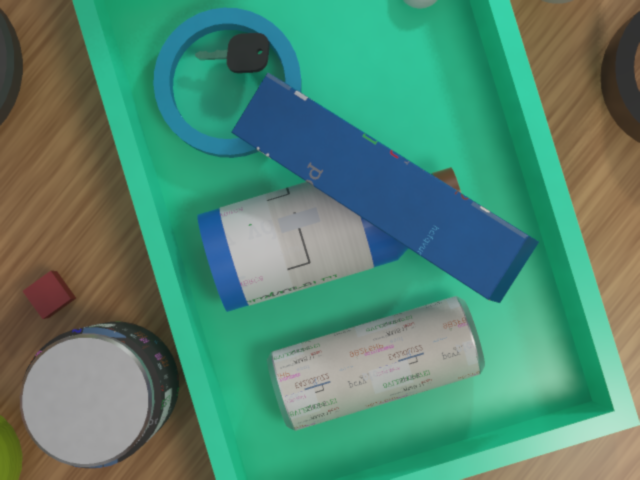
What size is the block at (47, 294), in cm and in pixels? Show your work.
Actual span ≈ 2.5 cm
Edge pixels: (33, 306), (64, 283)
Span in the image = √((64 - 33)² + (306 - 283)²) = 39 px
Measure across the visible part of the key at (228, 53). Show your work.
Actual span ≈ 4.9 cm
Edge pixels: (197, 53), (268, 53)
Span in the image = 268 - 197 = 71 px
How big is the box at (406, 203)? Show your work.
Actual span ≈ 19.6 cm
Edge pixels: (248, 104), (518, 274)
Span in the image = √((518 - 248)² + (274 - 104)²) = 319 px
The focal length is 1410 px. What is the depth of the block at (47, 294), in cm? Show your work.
Depth = focal length · actual span / span in the image = 1410 · 2.5 / 39 = 90.4 cm
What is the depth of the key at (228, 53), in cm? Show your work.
Depth = focal length · actual span / span in the image = 1410 · 4.9 / 71 = 97.3 cm
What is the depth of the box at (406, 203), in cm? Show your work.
Depth = focal length · actual span / span in the image = 1410 · 19.6 / 319 = 86.6 cm
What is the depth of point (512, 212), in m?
0.95
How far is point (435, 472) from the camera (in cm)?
87.0
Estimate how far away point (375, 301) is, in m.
0.94
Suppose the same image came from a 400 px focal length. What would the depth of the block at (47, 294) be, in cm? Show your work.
Depth = focal length · actual span / span in the image = 400 · 2.5 / 39 = 25.6 cm
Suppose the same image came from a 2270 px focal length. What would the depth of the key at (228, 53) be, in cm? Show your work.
Depth = focal length · actual span / span in the image = 2270 · 4.9 / 71 = 156.7 cm
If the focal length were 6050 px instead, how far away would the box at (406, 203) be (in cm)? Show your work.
Depth = focal length · actual span / span in the image = 6050 · 19.6 / 319 = 371.7 cm
